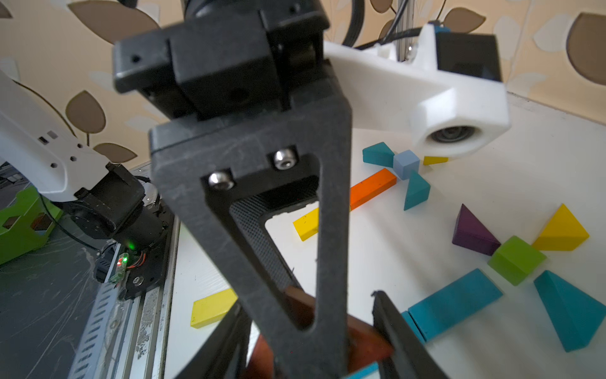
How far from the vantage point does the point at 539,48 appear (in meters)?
0.399

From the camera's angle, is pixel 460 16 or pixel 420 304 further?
pixel 460 16

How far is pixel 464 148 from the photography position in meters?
0.103

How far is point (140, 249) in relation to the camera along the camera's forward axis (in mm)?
389

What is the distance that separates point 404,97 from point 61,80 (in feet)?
2.508

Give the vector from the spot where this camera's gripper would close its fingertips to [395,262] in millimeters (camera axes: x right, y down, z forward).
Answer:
(112, 41, 176)

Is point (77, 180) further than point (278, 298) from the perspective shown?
Yes

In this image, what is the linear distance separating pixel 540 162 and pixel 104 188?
0.660 meters

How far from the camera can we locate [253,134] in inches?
2.51

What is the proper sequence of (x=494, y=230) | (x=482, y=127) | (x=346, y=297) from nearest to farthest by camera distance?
(x=346, y=297) → (x=482, y=127) → (x=494, y=230)

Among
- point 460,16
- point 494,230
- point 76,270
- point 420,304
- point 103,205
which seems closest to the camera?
point 420,304

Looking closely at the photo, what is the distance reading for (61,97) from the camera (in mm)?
516

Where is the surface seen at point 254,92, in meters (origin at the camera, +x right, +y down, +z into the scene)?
(-0.016, -0.026, 0.064)

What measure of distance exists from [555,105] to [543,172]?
0.206 meters

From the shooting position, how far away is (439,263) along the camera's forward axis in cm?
25.8

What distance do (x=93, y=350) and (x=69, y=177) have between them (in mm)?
228

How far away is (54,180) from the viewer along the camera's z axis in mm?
275

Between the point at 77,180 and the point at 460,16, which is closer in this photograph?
the point at 77,180

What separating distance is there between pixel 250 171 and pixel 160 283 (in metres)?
0.385

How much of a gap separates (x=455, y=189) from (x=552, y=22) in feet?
1.154

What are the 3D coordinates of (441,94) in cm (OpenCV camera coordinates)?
(5.8, -3.7, 9.2)

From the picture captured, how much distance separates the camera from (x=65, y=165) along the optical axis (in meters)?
0.277

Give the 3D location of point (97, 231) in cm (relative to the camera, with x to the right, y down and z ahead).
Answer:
(-32.8, 6.6, 33.1)

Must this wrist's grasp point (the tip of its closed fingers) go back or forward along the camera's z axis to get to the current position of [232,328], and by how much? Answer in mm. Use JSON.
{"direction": "back", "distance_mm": 28}

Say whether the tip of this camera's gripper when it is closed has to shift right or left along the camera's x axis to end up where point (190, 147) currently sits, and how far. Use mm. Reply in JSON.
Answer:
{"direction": "left", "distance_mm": 36}

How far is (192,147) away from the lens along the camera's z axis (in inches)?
2.52

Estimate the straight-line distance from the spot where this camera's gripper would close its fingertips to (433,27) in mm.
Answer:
134
